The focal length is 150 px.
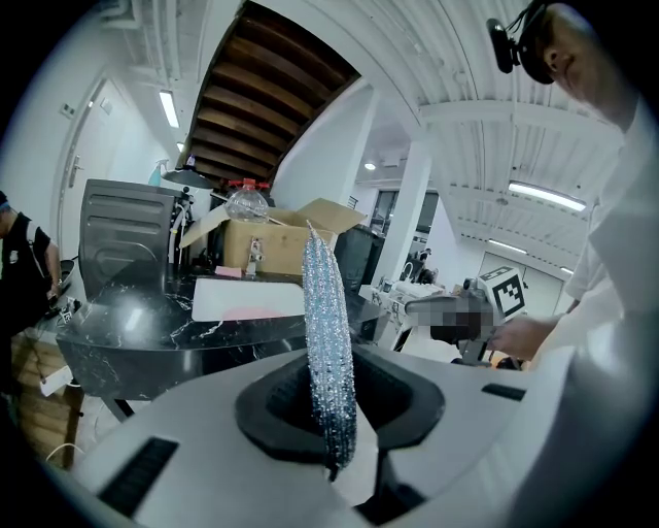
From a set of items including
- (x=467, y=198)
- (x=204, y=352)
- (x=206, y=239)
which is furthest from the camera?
(x=467, y=198)

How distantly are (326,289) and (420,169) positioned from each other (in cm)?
208.8

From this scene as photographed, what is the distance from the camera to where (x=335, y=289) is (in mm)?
89

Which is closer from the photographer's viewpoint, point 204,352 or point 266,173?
point 204,352

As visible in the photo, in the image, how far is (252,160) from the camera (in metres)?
1.860

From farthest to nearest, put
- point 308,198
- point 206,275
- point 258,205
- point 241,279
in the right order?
point 308,198
point 258,205
point 241,279
point 206,275

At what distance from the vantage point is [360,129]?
3.489ft

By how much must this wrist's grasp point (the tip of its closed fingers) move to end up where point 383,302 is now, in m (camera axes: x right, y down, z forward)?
(0.395, 0.230, 1.054)

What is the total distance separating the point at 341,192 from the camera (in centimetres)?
116.9

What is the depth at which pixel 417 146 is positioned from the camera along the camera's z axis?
59.57 inches

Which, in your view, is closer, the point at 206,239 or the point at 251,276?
the point at 251,276

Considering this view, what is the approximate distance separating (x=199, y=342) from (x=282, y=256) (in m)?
0.592

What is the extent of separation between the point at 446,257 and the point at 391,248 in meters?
4.038

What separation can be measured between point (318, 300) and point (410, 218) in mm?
1807

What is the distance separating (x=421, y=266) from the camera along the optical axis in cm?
353.0

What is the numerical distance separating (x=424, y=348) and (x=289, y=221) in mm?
2398

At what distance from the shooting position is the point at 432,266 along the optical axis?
182.26 inches

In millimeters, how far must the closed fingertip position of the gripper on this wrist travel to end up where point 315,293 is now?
49

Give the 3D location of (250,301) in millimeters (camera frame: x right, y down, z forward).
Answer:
(-270, 117, 474)

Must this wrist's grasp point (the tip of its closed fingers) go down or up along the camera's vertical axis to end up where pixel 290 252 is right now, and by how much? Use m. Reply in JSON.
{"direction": "up", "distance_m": 0.129}

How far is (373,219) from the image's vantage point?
18.282ft

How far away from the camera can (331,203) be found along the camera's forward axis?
119.4 centimetres

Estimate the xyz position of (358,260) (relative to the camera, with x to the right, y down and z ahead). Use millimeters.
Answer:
(287, -66, 1642)

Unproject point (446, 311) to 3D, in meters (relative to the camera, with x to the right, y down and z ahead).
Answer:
(0.172, 0.068, 0.198)

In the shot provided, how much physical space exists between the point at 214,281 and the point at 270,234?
320 millimetres

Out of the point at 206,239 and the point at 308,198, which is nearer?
the point at 206,239

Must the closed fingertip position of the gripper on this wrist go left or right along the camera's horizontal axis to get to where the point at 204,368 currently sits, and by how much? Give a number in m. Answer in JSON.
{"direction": "left", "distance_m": 0.252}
